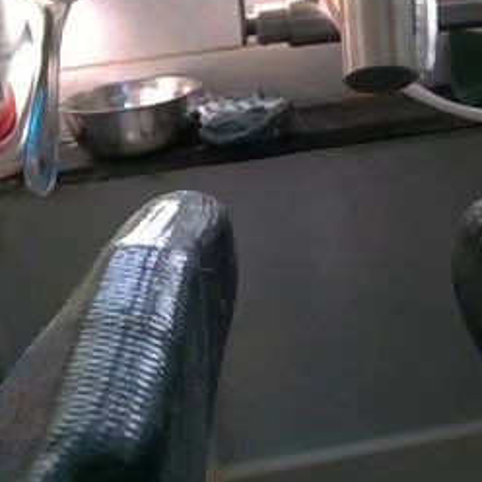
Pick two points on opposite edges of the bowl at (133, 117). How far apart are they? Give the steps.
Physical span ≈ 6.5 cm
Endpoints: (71, 128), (190, 108)
Span in the image = √((190 − 71)² + (128 − 108)²) = 121 px
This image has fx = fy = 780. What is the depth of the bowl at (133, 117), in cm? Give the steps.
Depth = focal length × physical span ÷ span in the image = 780 × 6.5 ÷ 121 = 41.9 cm
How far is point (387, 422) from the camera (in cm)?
49.5
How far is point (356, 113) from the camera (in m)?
0.449
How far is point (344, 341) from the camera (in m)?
0.472
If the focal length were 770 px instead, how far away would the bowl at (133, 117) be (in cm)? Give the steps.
Depth = focal length × physical span ÷ span in the image = 770 × 6.5 ÷ 121 = 41.4 cm
